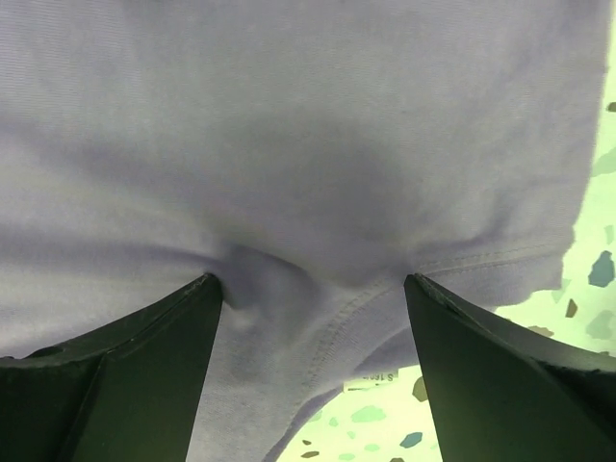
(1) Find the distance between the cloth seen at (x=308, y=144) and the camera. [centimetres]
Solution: 12.5
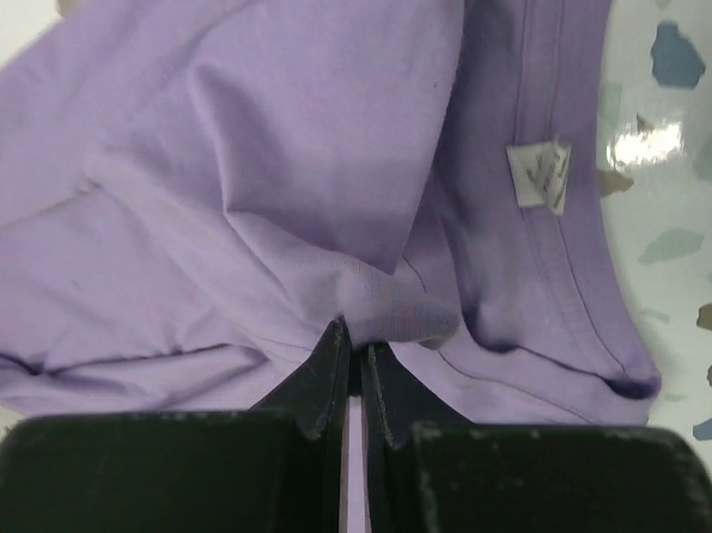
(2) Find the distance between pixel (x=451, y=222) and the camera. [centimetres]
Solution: 19.0
